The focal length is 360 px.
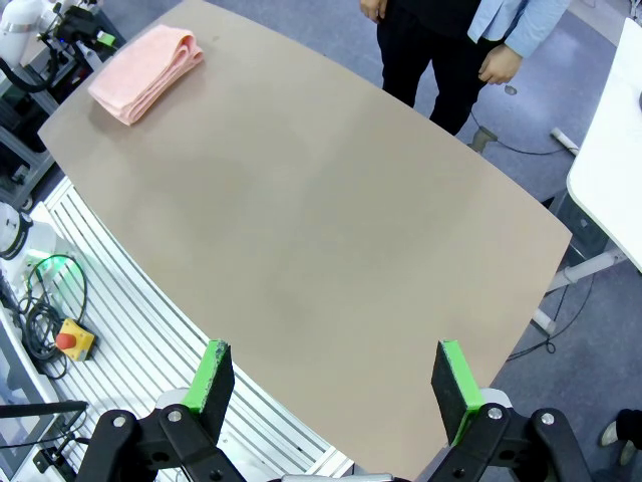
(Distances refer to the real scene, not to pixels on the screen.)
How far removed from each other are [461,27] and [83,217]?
3.627ft

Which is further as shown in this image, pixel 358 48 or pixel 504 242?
pixel 358 48

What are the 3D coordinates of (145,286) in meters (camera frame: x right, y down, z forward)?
(-0.407, 0.089, 0.765)

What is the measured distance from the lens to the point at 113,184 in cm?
67.5

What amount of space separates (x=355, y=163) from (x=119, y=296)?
61.0cm

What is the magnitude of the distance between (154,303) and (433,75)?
180.6 centimetres

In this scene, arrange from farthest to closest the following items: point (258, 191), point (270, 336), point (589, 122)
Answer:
point (589, 122)
point (258, 191)
point (270, 336)

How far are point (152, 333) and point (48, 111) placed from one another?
153.2 centimetres

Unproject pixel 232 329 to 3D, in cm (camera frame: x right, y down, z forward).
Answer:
(-15.3, 13.8, 58.8)

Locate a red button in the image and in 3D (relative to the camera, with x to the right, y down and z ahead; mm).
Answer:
[65, 342], at (-563, 208, 636)

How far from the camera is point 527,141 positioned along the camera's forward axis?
1.611 metres

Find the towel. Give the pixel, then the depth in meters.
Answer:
(145, 70), 0.694 meters

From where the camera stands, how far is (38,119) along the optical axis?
1506mm

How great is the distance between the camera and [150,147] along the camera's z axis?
27.42 inches

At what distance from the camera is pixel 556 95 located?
5.551 feet

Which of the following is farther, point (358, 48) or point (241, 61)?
point (358, 48)

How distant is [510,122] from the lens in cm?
164.5

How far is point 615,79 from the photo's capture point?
2.497 ft

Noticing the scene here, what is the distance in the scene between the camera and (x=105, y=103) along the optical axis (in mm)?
677
